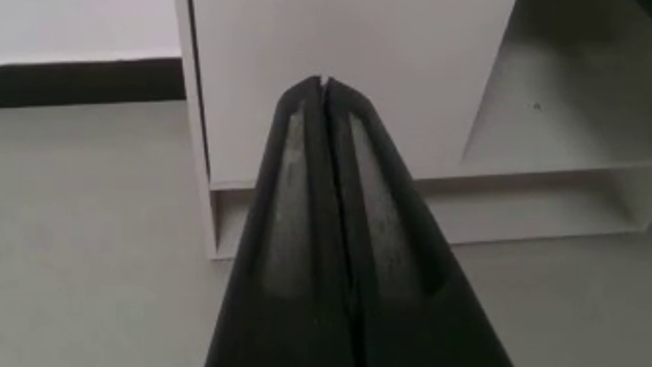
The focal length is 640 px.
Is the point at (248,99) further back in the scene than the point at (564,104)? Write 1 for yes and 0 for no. 0
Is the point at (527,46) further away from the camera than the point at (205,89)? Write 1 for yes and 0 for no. 1
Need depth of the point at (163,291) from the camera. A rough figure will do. I'd say 60 cm.
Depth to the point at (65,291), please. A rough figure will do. The camera is 59 cm from the point at (65,291).
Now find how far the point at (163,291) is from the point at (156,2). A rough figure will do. 28 cm or so.
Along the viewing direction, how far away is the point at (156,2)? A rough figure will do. Approximately 61 cm.
